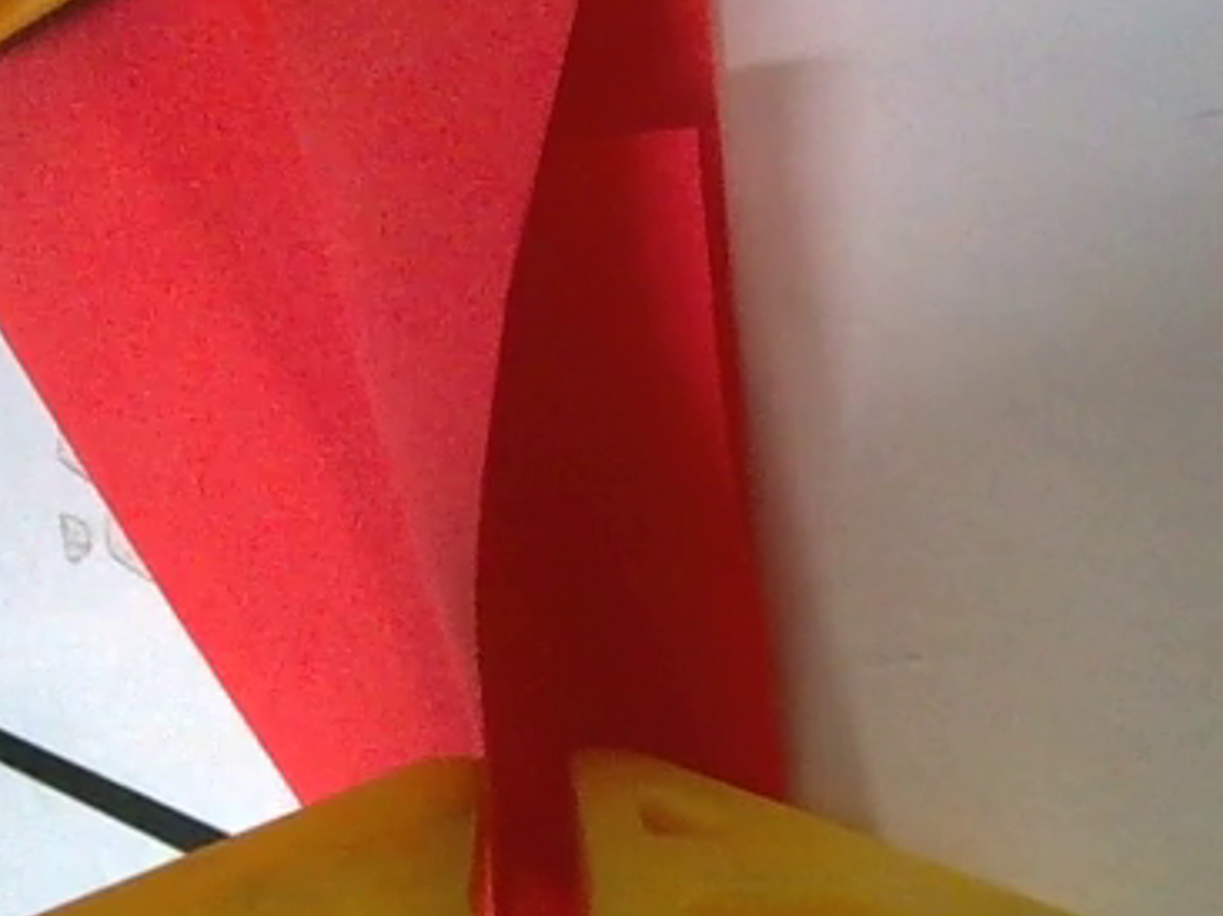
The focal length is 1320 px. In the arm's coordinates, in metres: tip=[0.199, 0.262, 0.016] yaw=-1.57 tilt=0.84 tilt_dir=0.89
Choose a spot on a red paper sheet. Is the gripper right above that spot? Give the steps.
Red paper sheet: pixel (292, 272)
Going straight down, the gripper lands at: (526, 825)
Gap right in the picture: about -0.027 m
Gap up in the picture: about 0.041 m
Picture right, in the arm's axes = (cos(yaw), sin(yaw)) = (cos(-1.57), sin(-1.57)) = (0.001, -1.000)
Picture up, in the arm's axes = (-sin(yaw), cos(yaw)) = (1.000, 0.001)
Move = gap right * picture right + gap up * picture up = -0.027 * (0.001, -1.000) + 0.041 * (1.000, 0.001) = (0.041, 0.027) m
New position = tip + move = (0.199, 0.262) + (0.041, 0.027) = (0.240, 0.289) m
Distance to move = sqrt(0.041^2 + 0.027^2) = 0.049 m
Lined up (within 0.02 m)? 0.049 >= 0.02, so no
